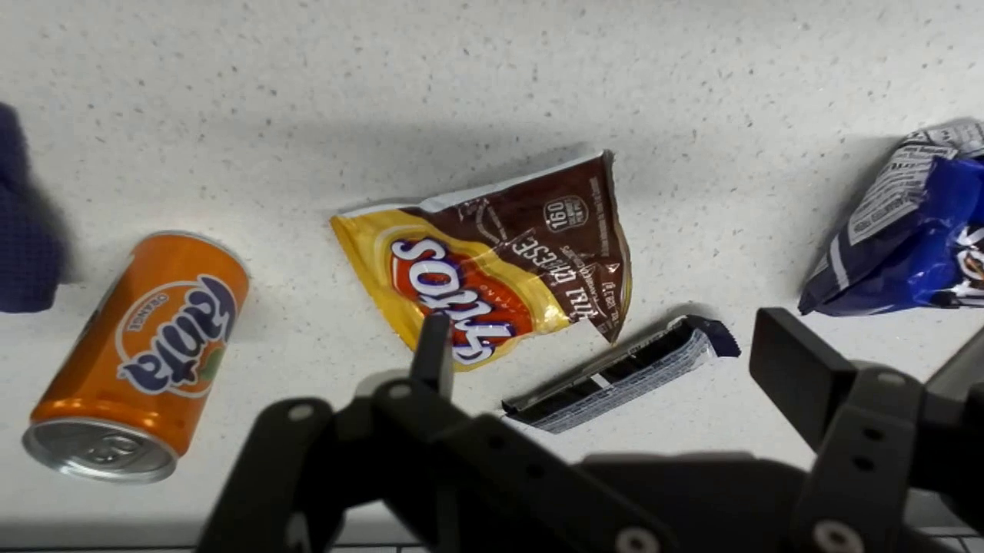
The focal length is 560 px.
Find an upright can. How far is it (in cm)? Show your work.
Position in the image: (150, 346)
Opposite edges: (85, 326), (206, 401)
Size in pixels = √((206 − 85)² + (401 − 326)²) = 142 px
Real size ≈ 5.7 cm
Depth = focal length × real size / size in pixels = 560 × 5.7 / 142 = 22.5 cm
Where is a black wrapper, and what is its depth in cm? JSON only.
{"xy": [622, 375], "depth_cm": 34.4}
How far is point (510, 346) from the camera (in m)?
0.31
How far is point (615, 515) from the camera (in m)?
0.07
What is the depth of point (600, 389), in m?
0.35
